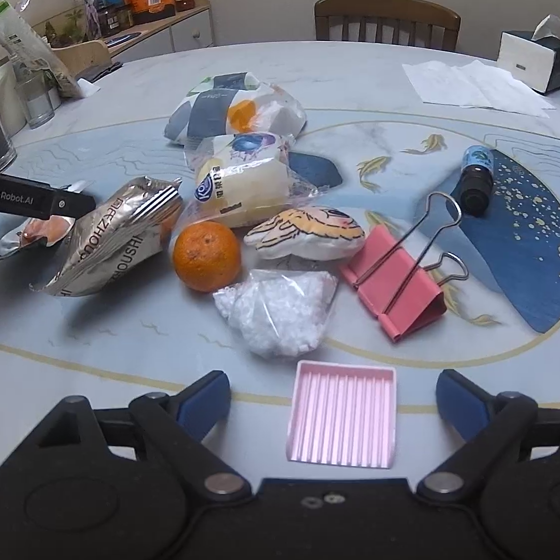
The pink binder clip at (394, 288) is the target; the vertical direction the pink ridged tray at (344, 418) needs to travel in the image is up.
to get centred horizontally in the frame, the pink binder clip at (394, 288) needs to go left.
